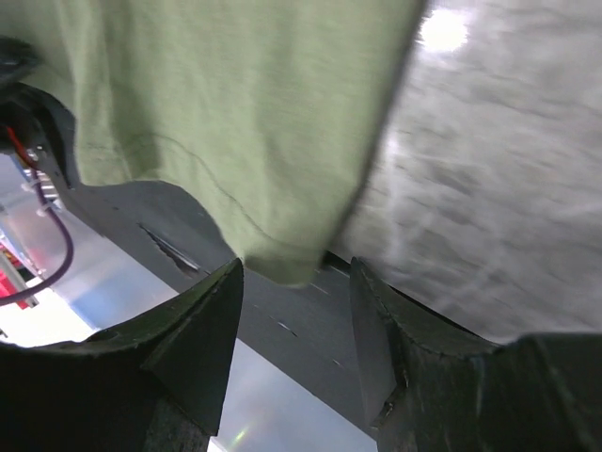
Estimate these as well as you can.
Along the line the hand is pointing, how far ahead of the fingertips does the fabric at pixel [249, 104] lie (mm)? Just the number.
30
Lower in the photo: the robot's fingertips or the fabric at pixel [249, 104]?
the robot's fingertips
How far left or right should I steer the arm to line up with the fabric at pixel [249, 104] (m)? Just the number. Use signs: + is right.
-0.015
